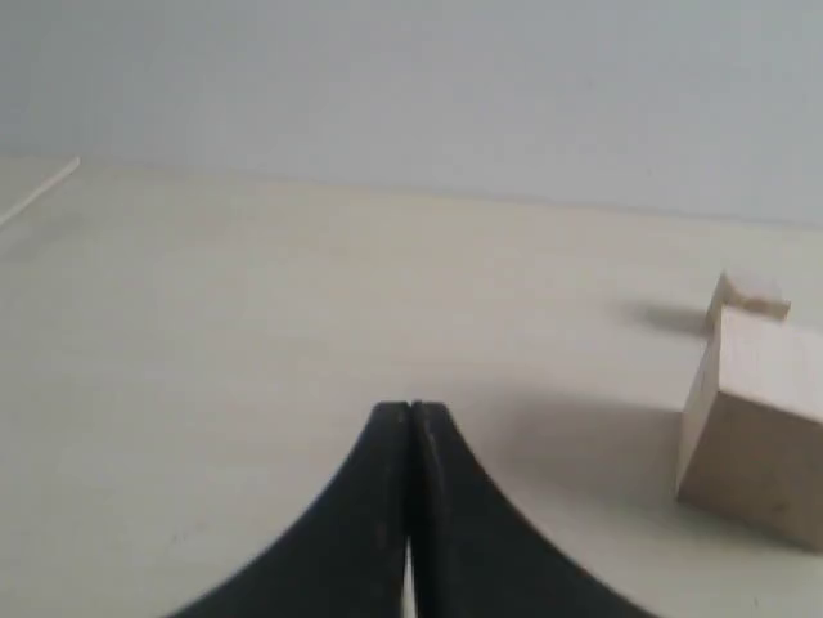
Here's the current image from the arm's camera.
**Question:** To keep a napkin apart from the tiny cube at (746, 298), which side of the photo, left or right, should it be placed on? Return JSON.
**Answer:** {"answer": "left"}

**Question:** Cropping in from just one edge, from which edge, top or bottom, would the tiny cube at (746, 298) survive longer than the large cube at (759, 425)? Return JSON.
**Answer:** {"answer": "bottom"}

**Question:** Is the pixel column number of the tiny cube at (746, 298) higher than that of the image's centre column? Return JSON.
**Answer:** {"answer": "yes"}

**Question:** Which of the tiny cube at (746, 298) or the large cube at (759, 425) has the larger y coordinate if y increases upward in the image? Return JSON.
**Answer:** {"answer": "the tiny cube"}

